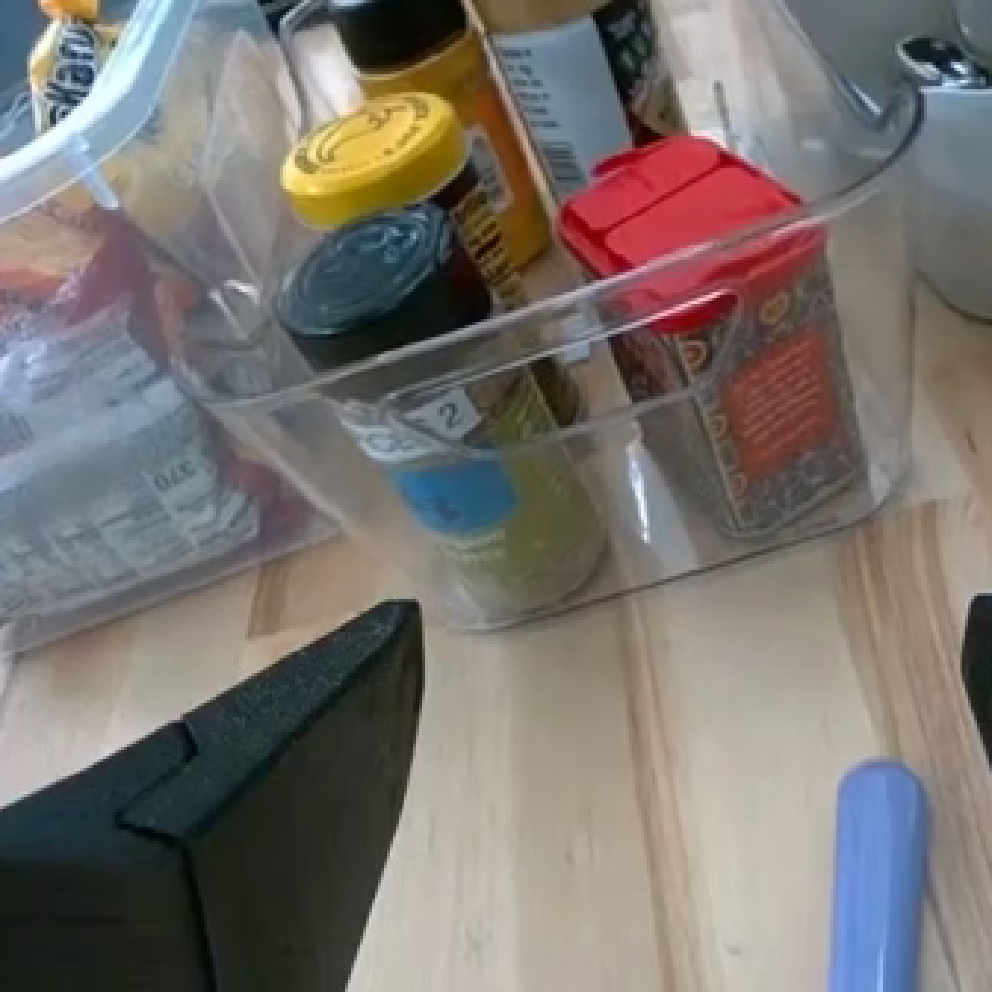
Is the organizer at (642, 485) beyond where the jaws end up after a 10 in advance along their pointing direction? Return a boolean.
False
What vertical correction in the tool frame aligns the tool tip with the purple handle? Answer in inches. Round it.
3 in down
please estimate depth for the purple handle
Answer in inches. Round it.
7 in
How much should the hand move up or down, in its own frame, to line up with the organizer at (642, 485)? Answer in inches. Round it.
1 in down
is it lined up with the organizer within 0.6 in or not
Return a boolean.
False
